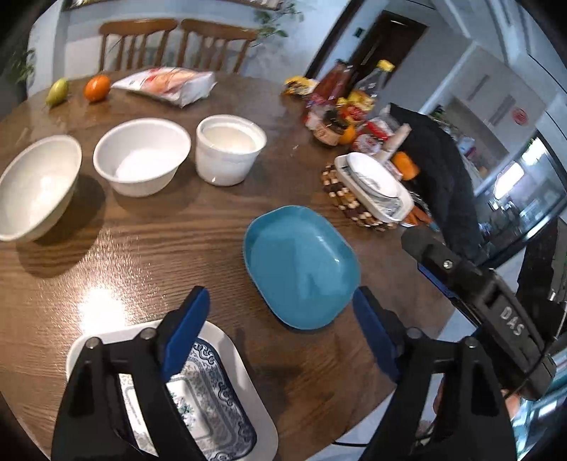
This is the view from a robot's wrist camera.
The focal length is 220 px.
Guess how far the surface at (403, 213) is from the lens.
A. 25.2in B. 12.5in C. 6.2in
B. 12.5in

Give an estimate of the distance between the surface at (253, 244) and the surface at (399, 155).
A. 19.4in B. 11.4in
A. 19.4in

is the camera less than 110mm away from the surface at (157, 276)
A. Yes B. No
B. No

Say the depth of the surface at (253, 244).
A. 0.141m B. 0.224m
B. 0.224m

